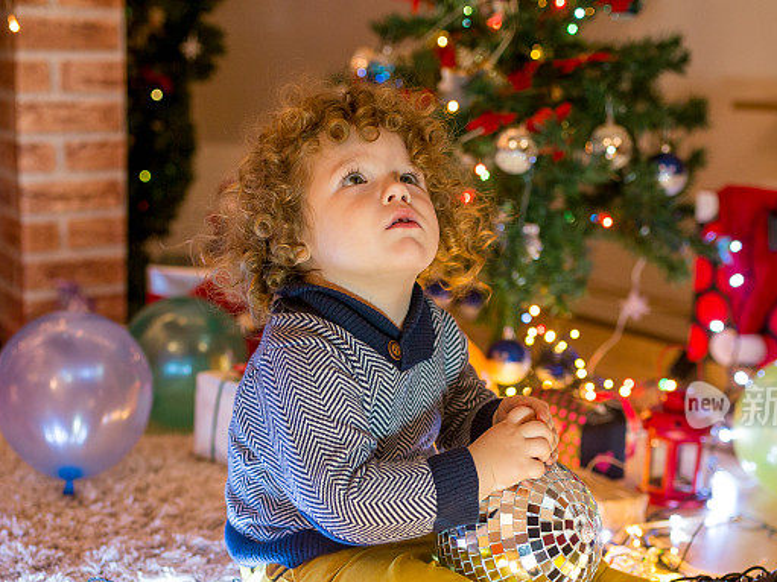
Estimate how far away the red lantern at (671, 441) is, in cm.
207.4
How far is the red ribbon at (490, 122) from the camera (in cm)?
238.7
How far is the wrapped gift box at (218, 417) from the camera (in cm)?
219.5
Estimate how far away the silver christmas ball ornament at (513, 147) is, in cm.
227.3
